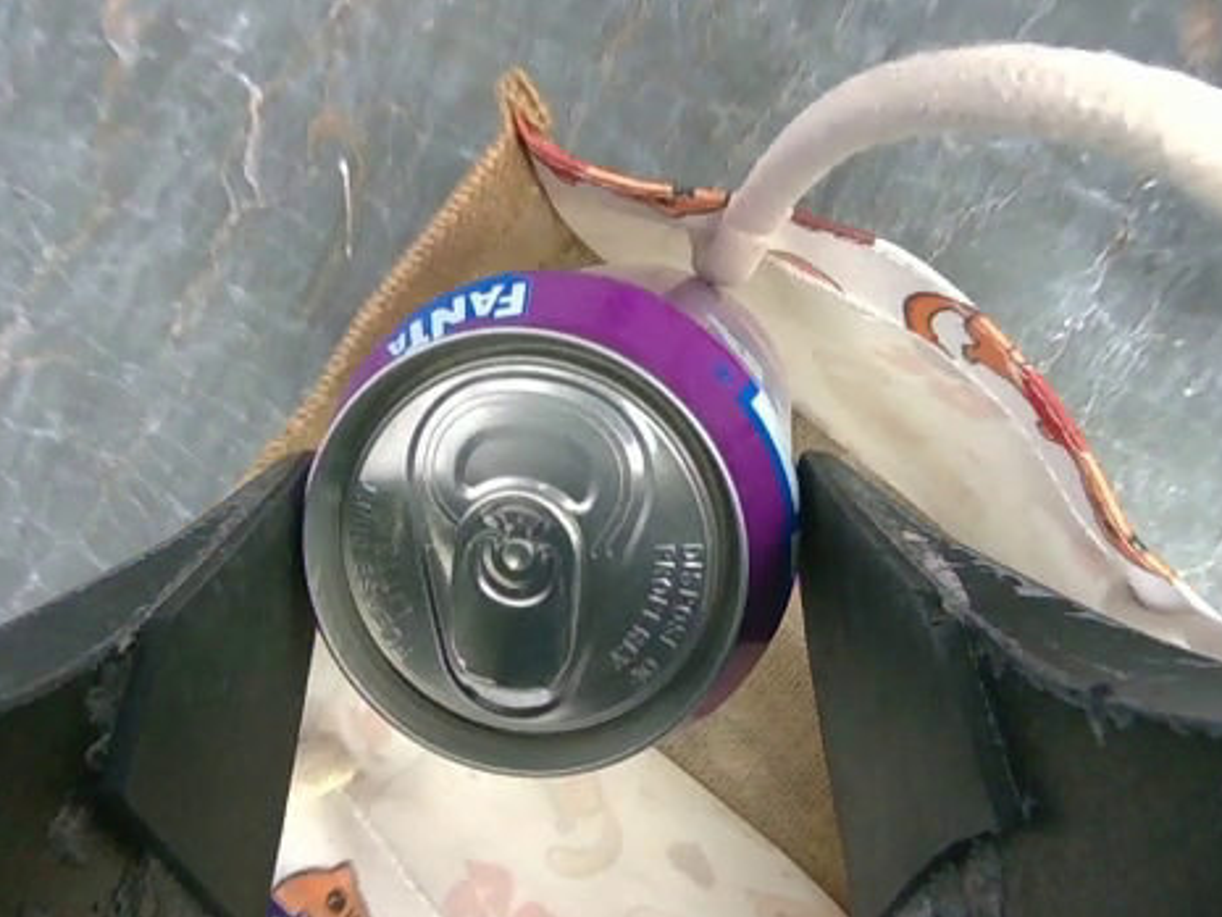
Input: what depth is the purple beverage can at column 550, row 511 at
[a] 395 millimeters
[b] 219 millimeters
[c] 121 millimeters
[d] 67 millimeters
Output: [c]
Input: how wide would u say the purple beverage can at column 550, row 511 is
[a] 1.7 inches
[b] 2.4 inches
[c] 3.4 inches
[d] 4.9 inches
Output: [b]
